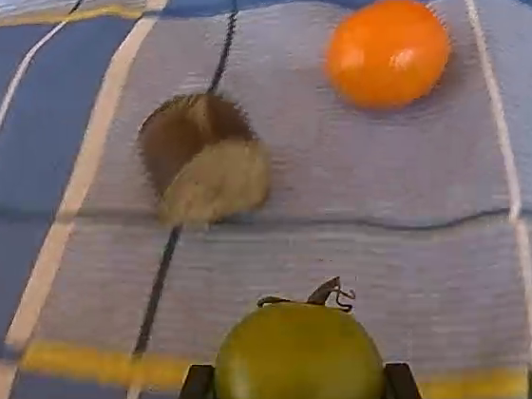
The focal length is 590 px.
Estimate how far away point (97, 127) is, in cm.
18.8
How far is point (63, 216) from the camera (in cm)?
16.8
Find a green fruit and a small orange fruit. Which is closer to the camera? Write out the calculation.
Green fruit: at (296, 370), depth ≈ 10.3 cm
Small orange fruit: at (386, 57), depth ≈ 17.0 cm
Comparison: 10.3 < 17.0
Closer: green fruit
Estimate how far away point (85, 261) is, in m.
0.157
